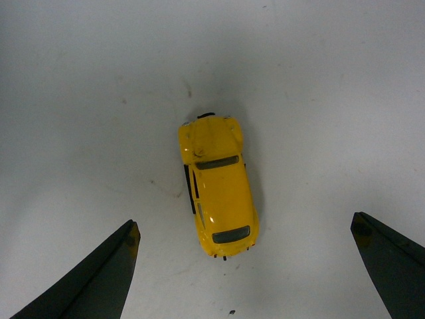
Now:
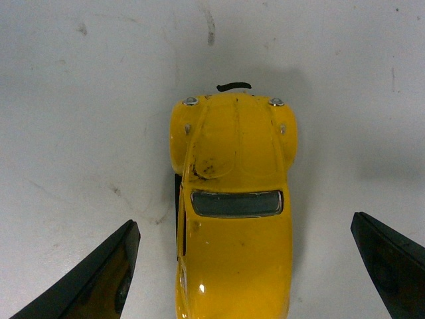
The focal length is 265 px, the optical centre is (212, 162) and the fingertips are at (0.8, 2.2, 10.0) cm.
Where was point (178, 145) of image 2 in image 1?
[184, 145]
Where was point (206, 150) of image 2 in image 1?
[198, 143]
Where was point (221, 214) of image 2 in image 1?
[211, 168]
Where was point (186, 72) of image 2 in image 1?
[180, 113]
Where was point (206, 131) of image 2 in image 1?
[197, 135]
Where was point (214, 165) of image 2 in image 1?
[203, 149]
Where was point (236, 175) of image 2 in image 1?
[214, 151]
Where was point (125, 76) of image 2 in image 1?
[149, 120]
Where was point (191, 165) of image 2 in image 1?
[192, 152]
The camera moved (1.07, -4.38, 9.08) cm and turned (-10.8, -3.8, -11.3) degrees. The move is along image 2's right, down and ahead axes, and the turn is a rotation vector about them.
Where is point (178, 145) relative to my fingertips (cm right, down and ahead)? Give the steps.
In image 1: (184, 145)
Lens distortion: small
Corrected for the turn = (184, 145) rotated by (10.8, 3.8, 11.3) degrees = (210, 90)
Parallax in y = 90 - 145 = -55 px
Pixels from centre = 90 - 162 = -72 px
Depth = (focal length * move down - pixels from centre * move ahead) / parallax = (265 * (-4.38) - (-72) * 9.08) / (-55) = (-1160.7 - (-653.76)) / (-55) = -506.94 / (-55) = 9.2 cm
Right of the camera = (x - centre x) * depth / focal length = (178 - 212) * 9.2 / 265 = -1.2 cm
Down from the camera = (y - centre y) * depth / focal length = (145 - 162) * 9.2 / 265 = -0.6 cm
Offset = (right, down, depth) - fingertips = (-1.2, -0.6, 9.2) - (0.8, 2.2, 10.0) = (-2.0, -2.8, -0.8) cm
Between the fingers? no
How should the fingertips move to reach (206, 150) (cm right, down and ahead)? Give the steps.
In image 1: (198, 143)
Lens distortion: small
Corrected for the turn = (198, 143) rotated by (10.8, 3.8, 11.3) degrees = (225, 91)
Parallax in y = 91 - 150 = -59 px
Pixels from centre = 91 - 162 = -71 px
Depth = (focal length * move down - pixels from centre * move ahead) / parallax = (265 * (-4.38) - (-71) * 9.08) / (-59) = (-1160.7 - (-644.68)) / (-59) = -516.02 / (-59) = 8.7 cm
Right of the camera = (x - centre x) * depth / focal length = (206 - 212) * 8.7 / 265 = -0.2 cm
Down from the camera = (y - centre y) * depth / focal length = (150 - 162) * 8.7 / 265 = -0.4 cm
Offset = (right, down, depth) - fingertips = (-0.2, -0.4, 8.7) - (0.8, 2.2, 10.0) = (-1.0, -2.6, -1.3) cm
Between the fingers? no
